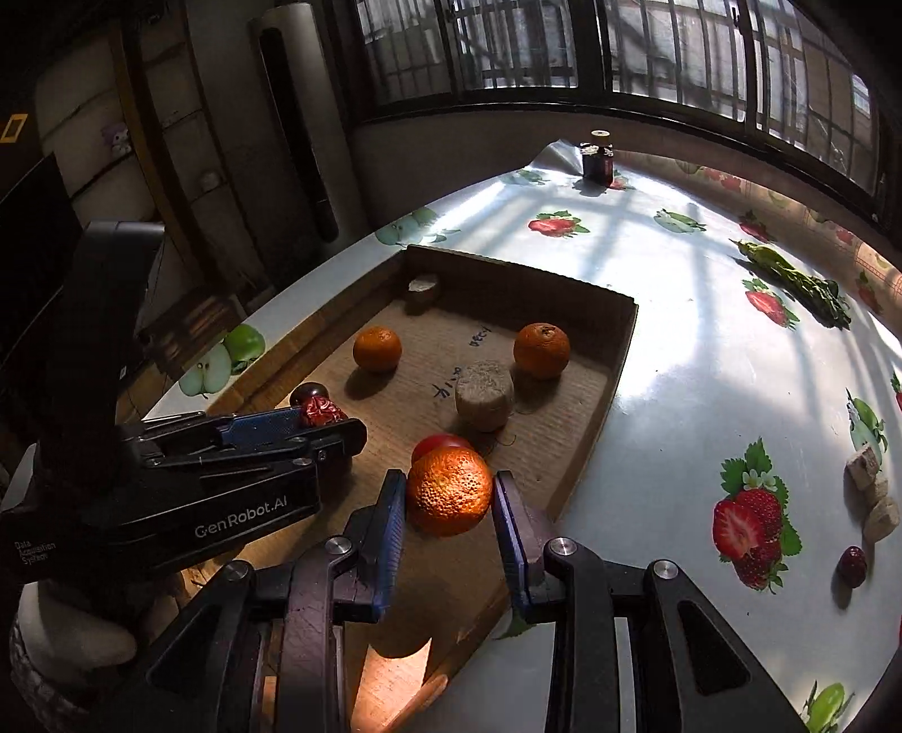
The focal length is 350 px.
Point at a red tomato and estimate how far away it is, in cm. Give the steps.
Position in the image: (446, 436)
Edges: (412, 452), (464, 438)
Span in the image = √((464 - 412)² + (452 - 438)²) = 54 px
True span ≈ 2.6 cm
Depth = focal length × true span / span in the image = 350 × 2.6 / 54 = 16.9 cm
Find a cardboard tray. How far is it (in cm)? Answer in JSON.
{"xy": [449, 601], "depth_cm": 13.5}
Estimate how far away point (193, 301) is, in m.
1.151
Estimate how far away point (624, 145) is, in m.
0.858
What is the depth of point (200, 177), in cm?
118.6
